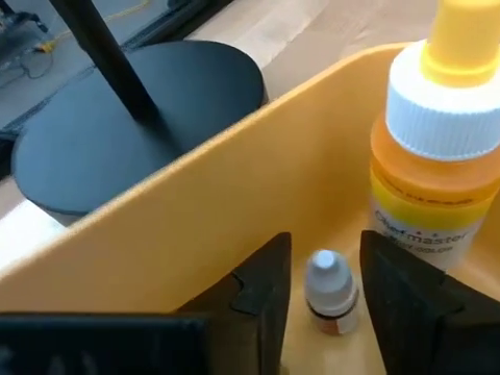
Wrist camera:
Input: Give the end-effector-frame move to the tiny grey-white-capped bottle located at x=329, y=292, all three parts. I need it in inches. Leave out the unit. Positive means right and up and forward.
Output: 0.0, -0.4, -0.3
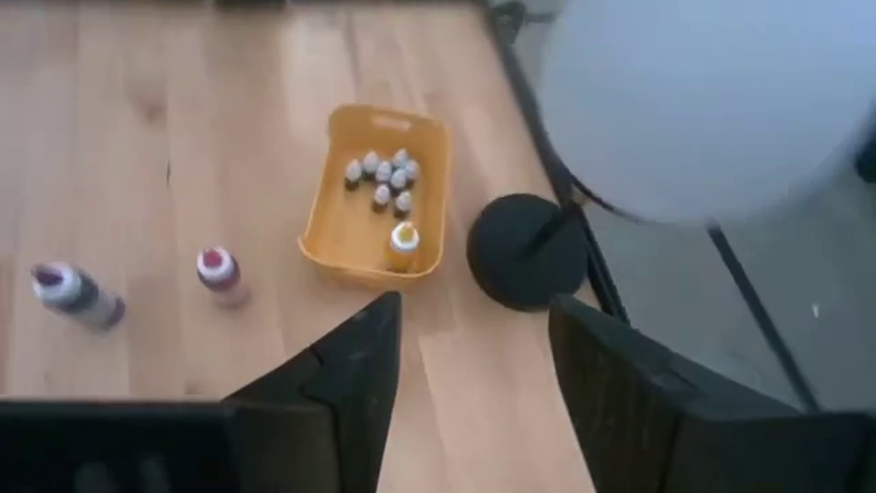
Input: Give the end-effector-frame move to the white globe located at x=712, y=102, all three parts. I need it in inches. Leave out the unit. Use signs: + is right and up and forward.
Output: 5.7, 1.7, 6.6
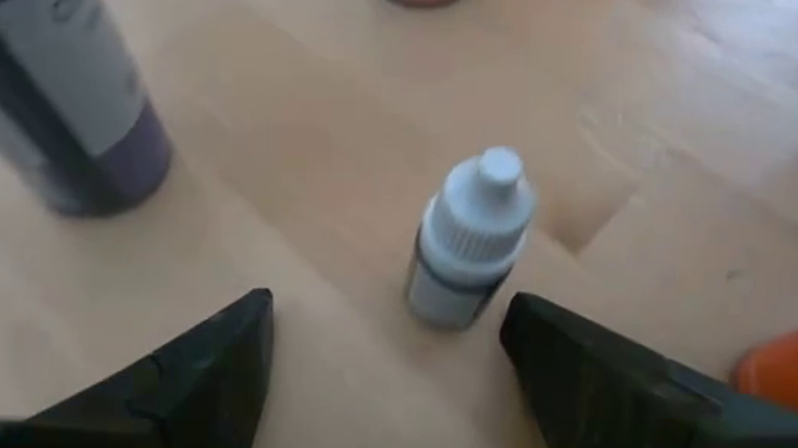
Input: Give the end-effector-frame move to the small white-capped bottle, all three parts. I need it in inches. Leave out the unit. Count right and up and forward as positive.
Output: 0.2, 1.2, -1.3
